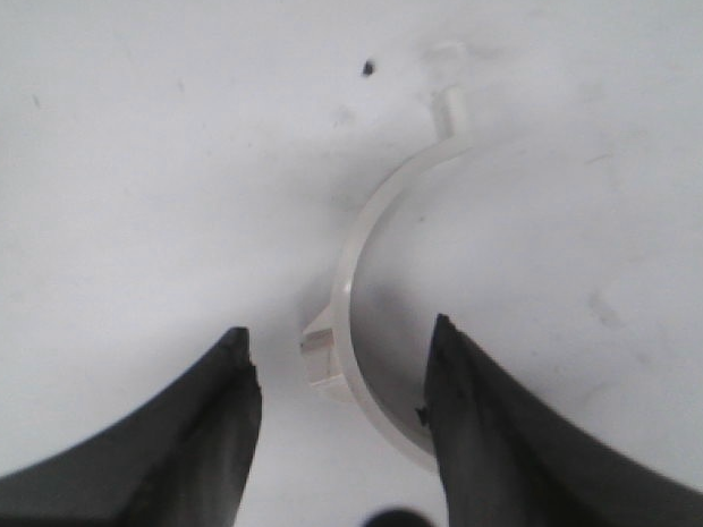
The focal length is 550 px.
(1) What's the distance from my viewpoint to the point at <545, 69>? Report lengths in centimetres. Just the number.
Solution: 18.1
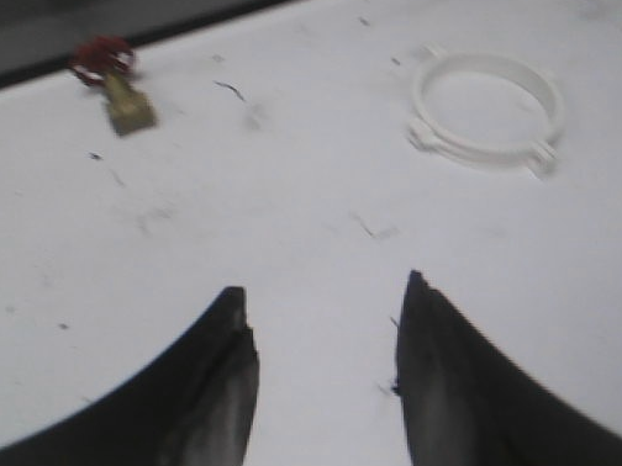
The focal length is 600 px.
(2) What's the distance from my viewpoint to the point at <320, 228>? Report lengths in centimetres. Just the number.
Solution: 43.1
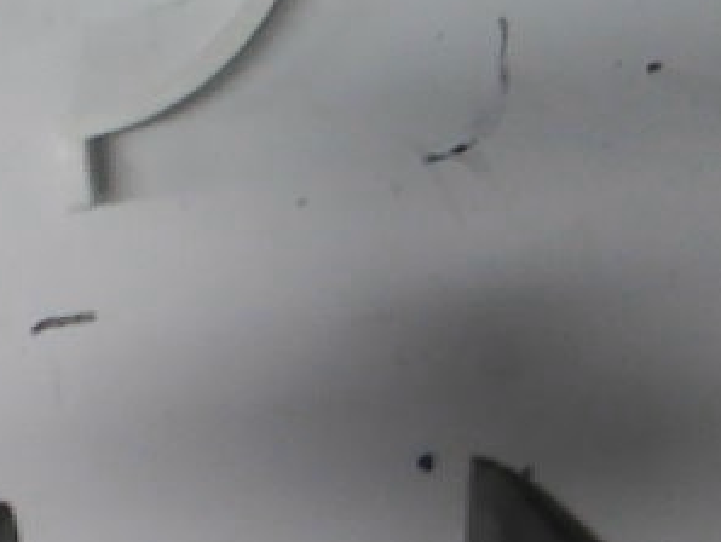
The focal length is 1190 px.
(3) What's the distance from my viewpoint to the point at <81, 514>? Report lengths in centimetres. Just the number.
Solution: 28.2
